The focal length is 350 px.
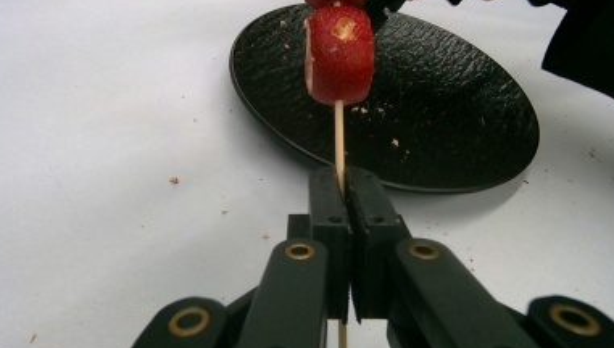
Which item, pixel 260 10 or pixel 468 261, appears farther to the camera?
pixel 260 10

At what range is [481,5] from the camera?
0.422 meters

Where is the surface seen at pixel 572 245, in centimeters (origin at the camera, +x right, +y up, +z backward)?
(14.7, -4.0, -19.3)

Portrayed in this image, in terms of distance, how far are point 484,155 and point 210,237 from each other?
0.161 meters

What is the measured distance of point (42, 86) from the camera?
20.8 cm

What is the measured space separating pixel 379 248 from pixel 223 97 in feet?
0.593

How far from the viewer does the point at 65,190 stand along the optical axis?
0.164m

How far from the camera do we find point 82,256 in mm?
145

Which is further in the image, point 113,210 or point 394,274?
point 113,210

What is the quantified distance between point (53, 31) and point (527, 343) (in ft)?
1.039

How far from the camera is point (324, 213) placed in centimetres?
8.2

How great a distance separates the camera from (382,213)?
0.080m

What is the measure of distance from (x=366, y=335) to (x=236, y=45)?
0.613 ft

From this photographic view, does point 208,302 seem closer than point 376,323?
Yes

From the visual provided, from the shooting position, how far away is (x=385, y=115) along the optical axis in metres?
0.229

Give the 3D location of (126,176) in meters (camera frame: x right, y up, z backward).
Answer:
(-0.091, -0.001, -0.175)

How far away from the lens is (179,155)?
190 mm
